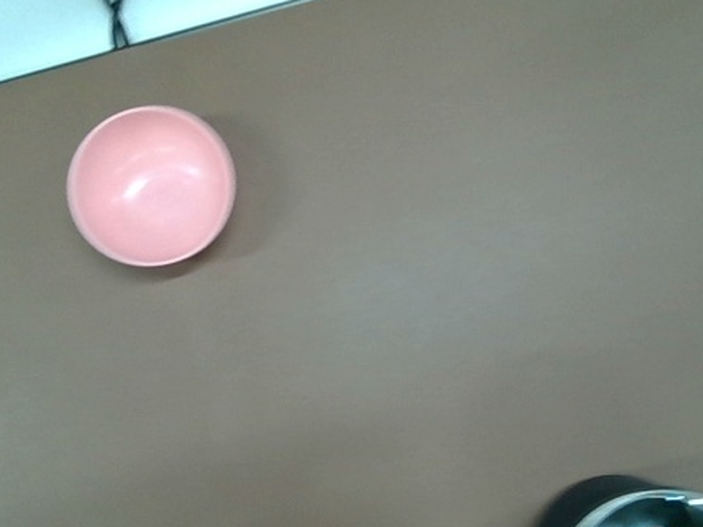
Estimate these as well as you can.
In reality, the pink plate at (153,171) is 14.0 centimetres wide.
